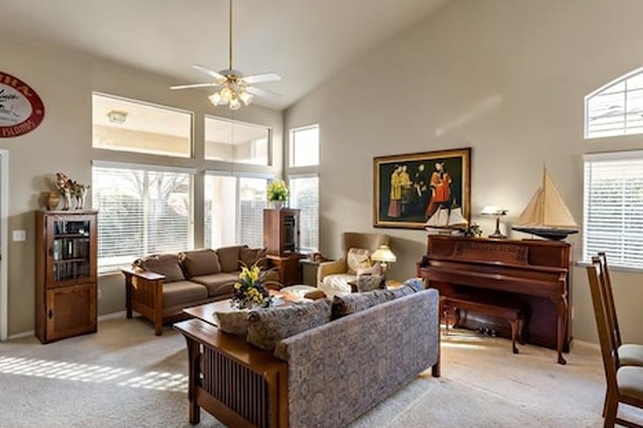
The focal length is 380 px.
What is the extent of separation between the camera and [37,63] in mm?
4013

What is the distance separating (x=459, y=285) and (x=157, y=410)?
366 centimetres

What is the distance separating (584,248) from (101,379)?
507cm

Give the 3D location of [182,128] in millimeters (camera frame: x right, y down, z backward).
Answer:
(-2186, -1332, -5619)

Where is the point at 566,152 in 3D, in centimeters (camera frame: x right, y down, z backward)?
(264, -68, -447)

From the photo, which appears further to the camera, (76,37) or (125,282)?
(125,282)

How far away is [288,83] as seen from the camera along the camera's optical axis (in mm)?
6147

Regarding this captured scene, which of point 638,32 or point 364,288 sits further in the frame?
point 638,32

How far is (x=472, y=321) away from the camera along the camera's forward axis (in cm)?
482

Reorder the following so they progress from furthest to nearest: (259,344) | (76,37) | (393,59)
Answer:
1. (393,59)
2. (76,37)
3. (259,344)

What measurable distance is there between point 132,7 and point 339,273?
432 centimetres

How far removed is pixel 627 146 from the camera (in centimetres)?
418

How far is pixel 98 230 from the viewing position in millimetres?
4587

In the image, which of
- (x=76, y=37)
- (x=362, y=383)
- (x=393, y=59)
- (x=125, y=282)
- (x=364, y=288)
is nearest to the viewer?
(x=362, y=383)

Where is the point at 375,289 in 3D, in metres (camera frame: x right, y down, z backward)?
(0.42, 0.62, -3.16)

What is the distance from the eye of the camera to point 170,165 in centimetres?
535

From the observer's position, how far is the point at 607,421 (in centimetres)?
251

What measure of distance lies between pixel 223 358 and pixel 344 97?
4886mm

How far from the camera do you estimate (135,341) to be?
13.1ft

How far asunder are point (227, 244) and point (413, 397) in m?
4.12

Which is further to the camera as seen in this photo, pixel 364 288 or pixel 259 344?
pixel 364 288

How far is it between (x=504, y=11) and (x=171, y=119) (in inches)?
181

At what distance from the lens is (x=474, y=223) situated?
5074 mm
